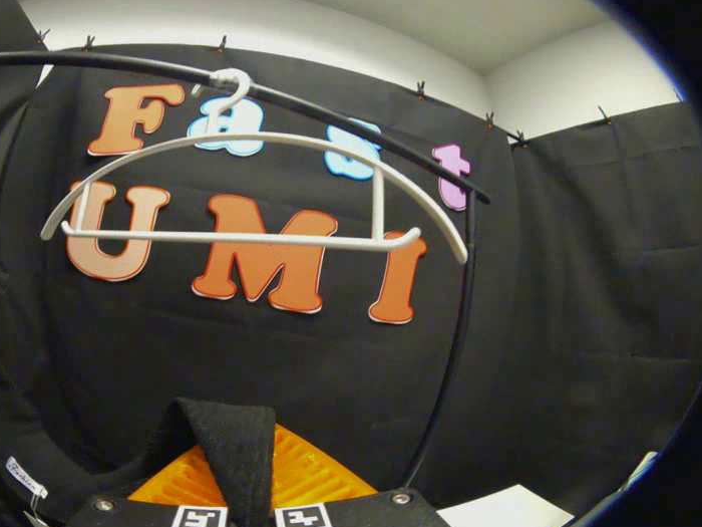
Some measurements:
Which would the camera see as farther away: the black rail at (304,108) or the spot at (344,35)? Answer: the spot at (344,35)
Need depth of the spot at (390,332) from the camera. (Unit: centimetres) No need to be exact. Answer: 100 centimetres
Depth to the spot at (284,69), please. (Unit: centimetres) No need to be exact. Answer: 97 centimetres
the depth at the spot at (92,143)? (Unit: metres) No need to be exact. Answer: 0.71 metres
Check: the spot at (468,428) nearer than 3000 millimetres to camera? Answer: yes
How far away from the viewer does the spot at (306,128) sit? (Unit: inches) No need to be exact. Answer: 38 inches
